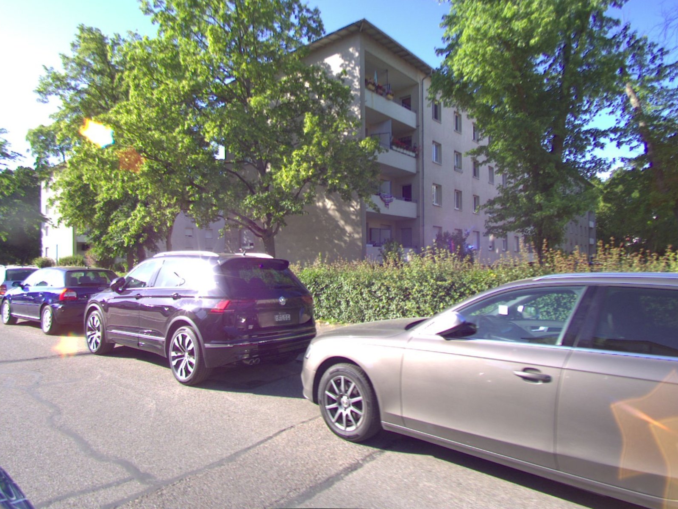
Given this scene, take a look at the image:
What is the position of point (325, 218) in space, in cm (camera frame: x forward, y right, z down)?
(2328, -78, -192)

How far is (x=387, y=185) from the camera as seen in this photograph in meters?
24.6

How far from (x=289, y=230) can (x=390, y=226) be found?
21.9ft

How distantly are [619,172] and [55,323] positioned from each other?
73.4 feet

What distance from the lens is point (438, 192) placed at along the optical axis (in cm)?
2906

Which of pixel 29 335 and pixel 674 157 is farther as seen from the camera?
pixel 674 157

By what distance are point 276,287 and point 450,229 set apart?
86.0 feet

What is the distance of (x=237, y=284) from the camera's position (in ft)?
16.6

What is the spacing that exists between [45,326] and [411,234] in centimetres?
2135

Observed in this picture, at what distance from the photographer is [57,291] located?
8.38 metres

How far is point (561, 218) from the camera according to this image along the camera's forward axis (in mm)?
15686

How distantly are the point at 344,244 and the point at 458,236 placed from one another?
7386mm

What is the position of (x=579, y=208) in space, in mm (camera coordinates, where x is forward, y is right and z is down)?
(15512, 8572, -1608)

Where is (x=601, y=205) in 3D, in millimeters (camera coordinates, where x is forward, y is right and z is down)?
(14782, 8885, -1623)

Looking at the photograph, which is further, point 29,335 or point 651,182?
point 651,182

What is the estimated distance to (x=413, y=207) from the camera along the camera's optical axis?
2640 cm

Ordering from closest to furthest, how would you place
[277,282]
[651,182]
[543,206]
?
[277,282] → [543,206] → [651,182]

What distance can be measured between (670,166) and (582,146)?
156 inches

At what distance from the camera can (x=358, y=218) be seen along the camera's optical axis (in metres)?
21.8

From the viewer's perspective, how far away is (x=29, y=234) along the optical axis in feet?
202

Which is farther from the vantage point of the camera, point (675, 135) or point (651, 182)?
point (651, 182)

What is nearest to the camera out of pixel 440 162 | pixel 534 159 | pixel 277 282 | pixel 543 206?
pixel 277 282

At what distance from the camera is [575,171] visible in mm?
16821
